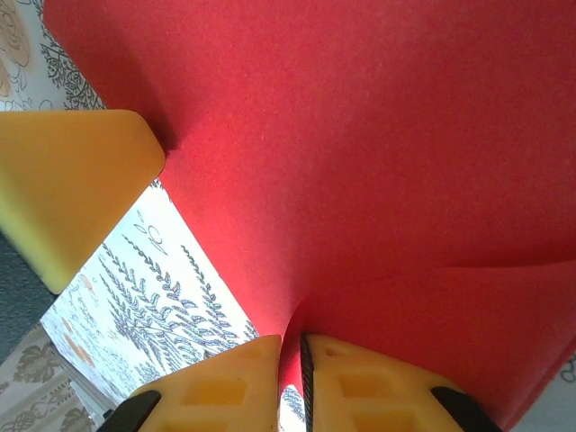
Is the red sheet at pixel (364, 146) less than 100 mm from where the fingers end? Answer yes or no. yes
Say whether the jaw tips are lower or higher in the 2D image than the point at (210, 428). higher
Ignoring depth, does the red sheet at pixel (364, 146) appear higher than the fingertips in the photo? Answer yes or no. yes
